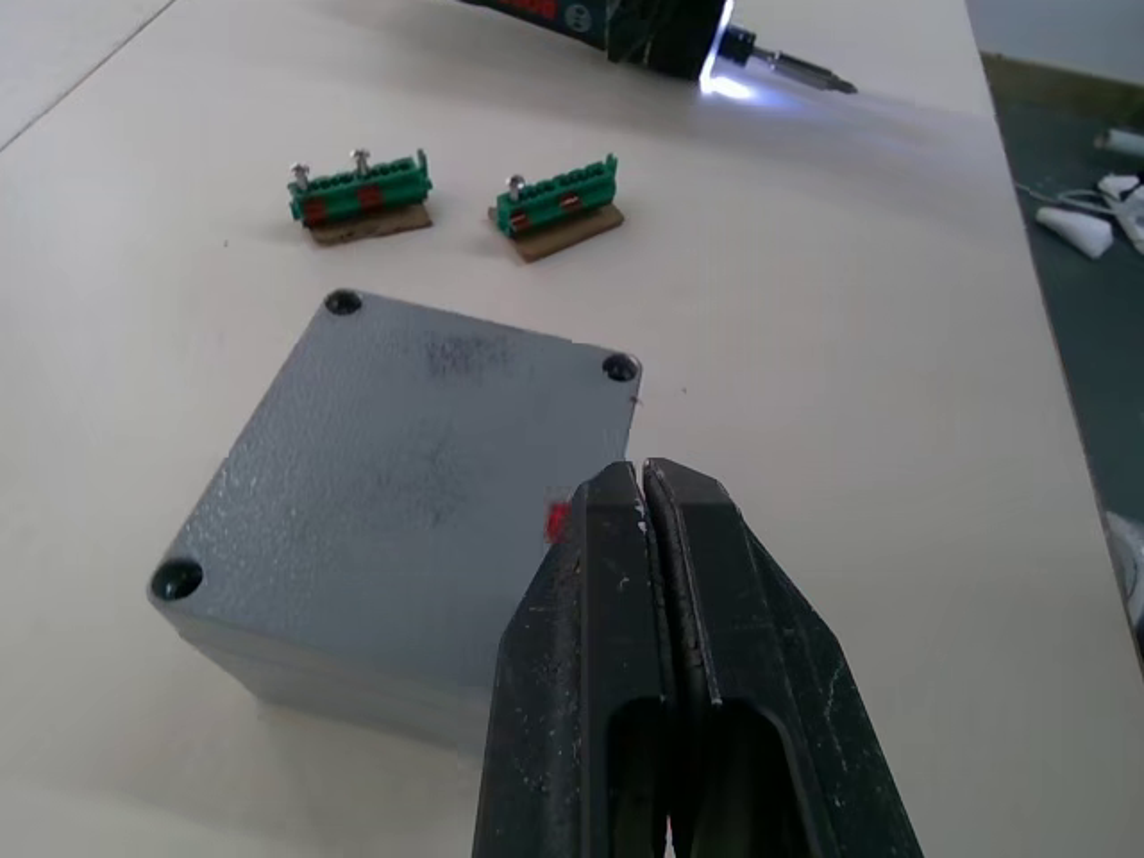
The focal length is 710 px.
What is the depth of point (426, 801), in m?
0.135
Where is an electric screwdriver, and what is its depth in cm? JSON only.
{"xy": [672, 36], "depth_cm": 28.2}
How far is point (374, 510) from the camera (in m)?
0.115
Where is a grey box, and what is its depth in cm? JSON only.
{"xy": [351, 563], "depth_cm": 10.9}
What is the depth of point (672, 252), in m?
0.240
